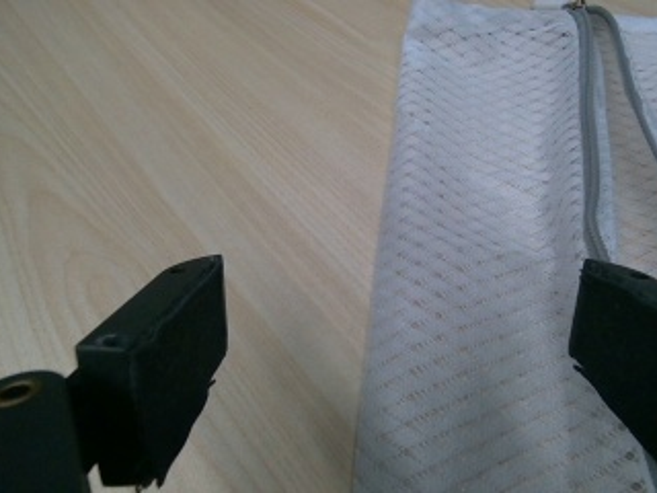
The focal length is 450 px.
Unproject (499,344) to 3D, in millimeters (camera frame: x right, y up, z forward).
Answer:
(52, -29, 132)

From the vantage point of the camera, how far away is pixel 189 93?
0.20 m

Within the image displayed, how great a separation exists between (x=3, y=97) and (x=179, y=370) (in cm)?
20.4

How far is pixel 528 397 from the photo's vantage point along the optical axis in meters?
0.12

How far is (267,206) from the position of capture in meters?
0.17

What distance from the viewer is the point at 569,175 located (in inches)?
6.26

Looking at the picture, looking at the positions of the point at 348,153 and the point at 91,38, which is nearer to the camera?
the point at 348,153

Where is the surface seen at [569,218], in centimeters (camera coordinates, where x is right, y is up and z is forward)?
(8.4, 1.0, 15.0)

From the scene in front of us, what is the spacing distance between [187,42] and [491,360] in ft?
0.67

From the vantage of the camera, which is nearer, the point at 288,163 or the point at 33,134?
the point at 288,163

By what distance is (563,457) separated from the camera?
0.377 ft

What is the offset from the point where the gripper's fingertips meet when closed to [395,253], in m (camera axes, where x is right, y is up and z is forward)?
(0.007, 0.004, 0.040)

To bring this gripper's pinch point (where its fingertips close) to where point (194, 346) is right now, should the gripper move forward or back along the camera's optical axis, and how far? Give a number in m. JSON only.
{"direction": "back", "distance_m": 0.030}

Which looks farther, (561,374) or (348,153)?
(348,153)

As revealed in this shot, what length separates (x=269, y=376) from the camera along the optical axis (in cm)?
13.4

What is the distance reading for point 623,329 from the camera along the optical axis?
7.5cm

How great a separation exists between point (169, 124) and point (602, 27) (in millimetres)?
200

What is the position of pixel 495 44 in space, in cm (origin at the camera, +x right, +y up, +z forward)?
(7.8, 9.4, 20.1)

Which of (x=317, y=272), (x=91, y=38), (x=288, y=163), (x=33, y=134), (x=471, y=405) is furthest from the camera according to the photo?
(x=91, y=38)

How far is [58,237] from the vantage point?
167 millimetres

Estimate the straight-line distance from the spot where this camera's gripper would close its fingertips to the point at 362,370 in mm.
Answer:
37

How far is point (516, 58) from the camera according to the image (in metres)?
0.20

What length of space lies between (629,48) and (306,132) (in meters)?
0.15

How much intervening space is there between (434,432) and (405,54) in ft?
0.52

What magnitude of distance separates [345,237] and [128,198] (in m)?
0.09

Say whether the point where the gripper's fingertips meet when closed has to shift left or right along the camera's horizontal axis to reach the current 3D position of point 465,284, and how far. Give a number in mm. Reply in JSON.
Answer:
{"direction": "right", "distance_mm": 29}

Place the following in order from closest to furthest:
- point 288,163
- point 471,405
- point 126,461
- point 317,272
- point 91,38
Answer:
point 126,461 < point 471,405 < point 317,272 < point 288,163 < point 91,38
